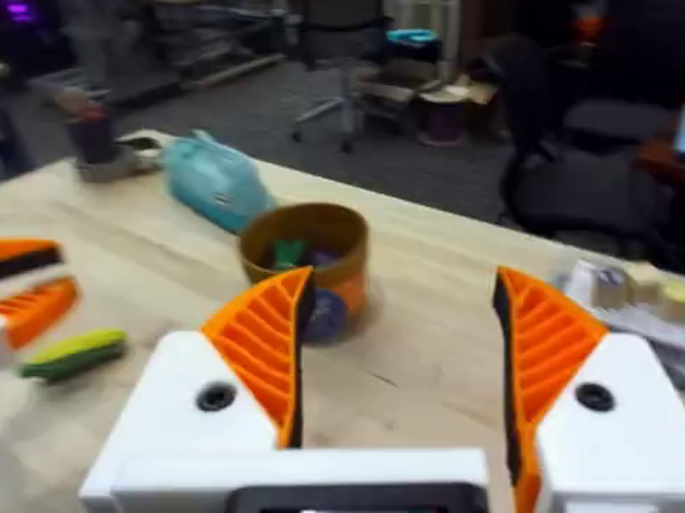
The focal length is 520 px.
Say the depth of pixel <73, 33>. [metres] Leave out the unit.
3.121
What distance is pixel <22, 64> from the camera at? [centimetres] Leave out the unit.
294.4
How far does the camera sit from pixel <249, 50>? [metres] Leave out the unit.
3.670
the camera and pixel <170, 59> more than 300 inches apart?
No
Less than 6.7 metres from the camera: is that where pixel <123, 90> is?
Yes
